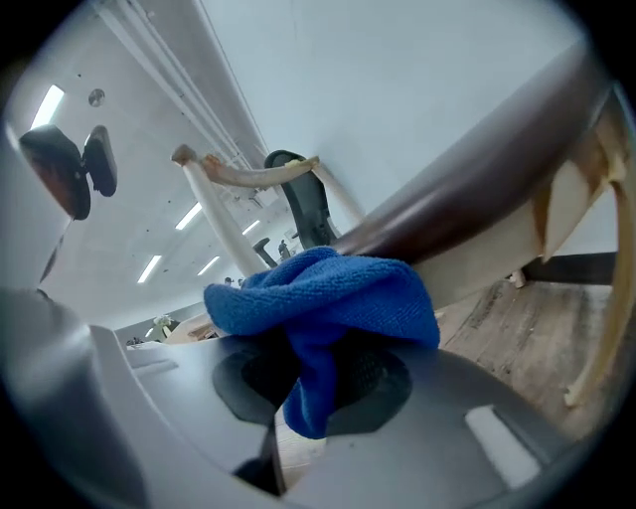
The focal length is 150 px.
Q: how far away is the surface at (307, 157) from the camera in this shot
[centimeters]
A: around 108.6 cm
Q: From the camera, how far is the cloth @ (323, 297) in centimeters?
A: around 6.7 cm
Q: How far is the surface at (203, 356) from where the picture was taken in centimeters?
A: around 4.7 cm
